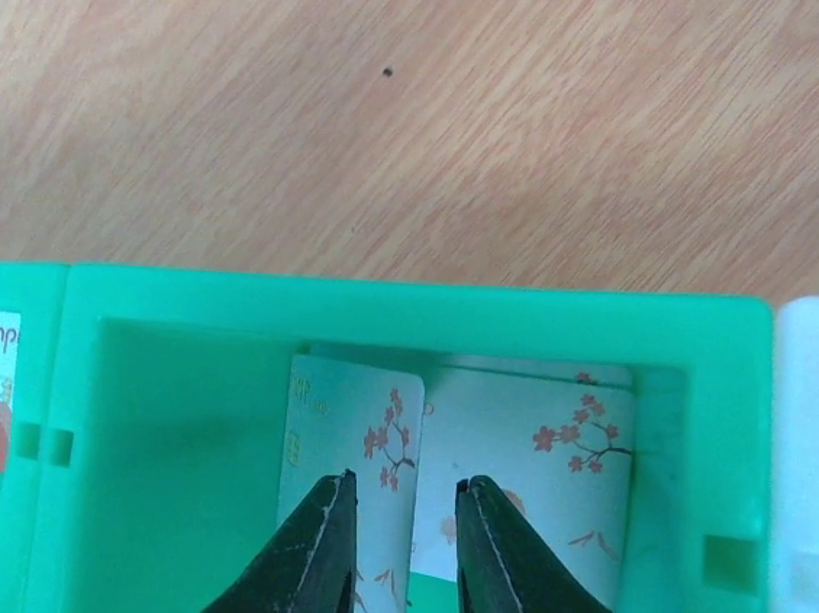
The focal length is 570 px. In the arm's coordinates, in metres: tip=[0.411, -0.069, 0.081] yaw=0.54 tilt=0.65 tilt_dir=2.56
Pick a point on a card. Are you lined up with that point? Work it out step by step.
Card: at (352, 413)
Going straight down, the gripper lands at: (472, 462)
Gap right in the picture ≈ -0.025 m
Gap up in the picture ≈ 0.013 m
Picture right, in the arm's axes = (cos(yaw), sin(yaw)) = (cos(0.54), sin(0.54)) = (0.858, 0.514)
Picture up, in the arm's axes = (-sin(yaw), cos(yaw)) = (-0.514, 0.858)
Move = gap right * picture right + gap up * picture up = -0.025 * (0.858, 0.514) + 0.013 * (-0.514, 0.858) = (-0.028, -0.002) m
New position = tip + move = (0.411, -0.069) + (-0.028, -0.002) = (0.383, -0.071) m
Length of the move = sqrt((-0.028)^2 + (-0.002)^2) = 0.028 m
Lined up (within 0.02 m)? 0.028 >= 0.02, so no
